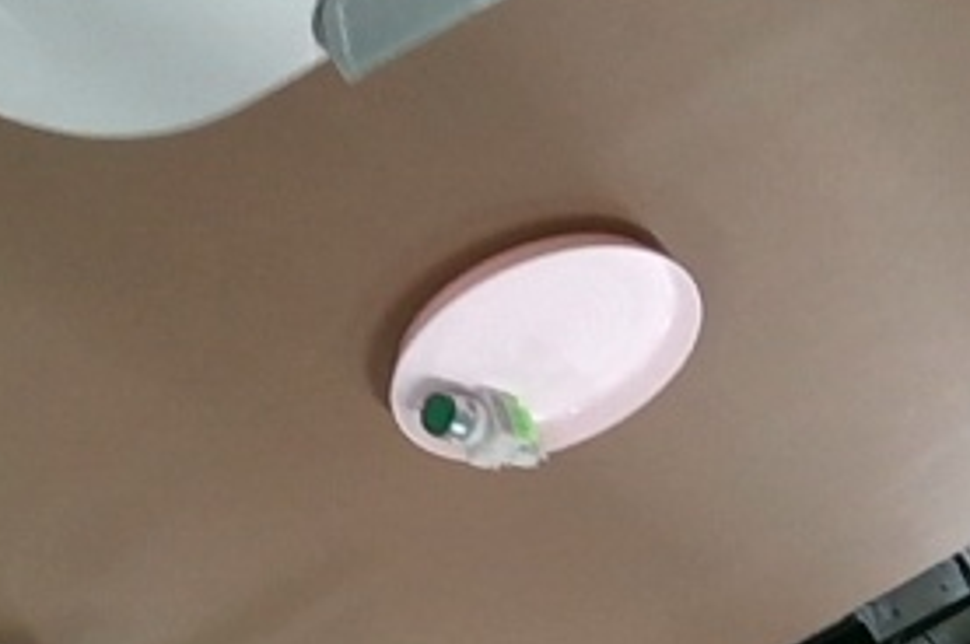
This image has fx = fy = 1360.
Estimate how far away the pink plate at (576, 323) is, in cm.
75.7
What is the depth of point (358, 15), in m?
0.354
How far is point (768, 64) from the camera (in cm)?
66.1
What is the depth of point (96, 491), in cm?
72.5
